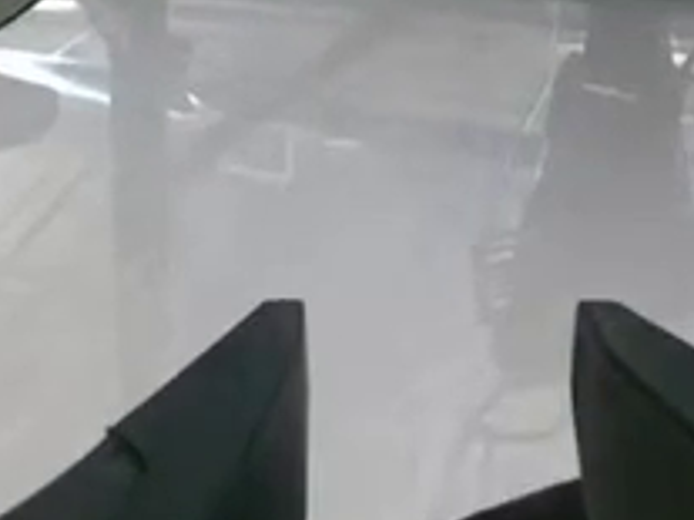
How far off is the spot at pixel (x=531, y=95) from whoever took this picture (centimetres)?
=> About 53.3 cm from the camera.
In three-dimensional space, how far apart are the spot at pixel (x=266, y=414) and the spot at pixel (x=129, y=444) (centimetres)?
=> I get 1.1 cm.
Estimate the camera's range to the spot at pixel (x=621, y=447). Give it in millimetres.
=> Depth: 92 mm.
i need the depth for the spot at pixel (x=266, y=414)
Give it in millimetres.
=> About 80 mm from the camera.
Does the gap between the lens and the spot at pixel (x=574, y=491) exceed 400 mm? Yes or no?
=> No.
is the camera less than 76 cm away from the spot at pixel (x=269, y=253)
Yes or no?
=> Yes.
